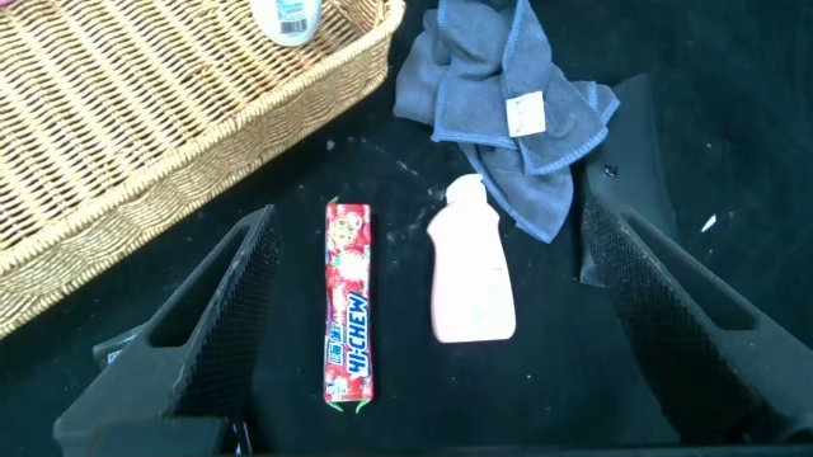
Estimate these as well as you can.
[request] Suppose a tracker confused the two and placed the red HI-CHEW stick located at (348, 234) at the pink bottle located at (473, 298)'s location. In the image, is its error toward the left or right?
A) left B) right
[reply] B
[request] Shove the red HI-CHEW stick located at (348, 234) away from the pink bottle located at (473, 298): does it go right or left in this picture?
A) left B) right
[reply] A
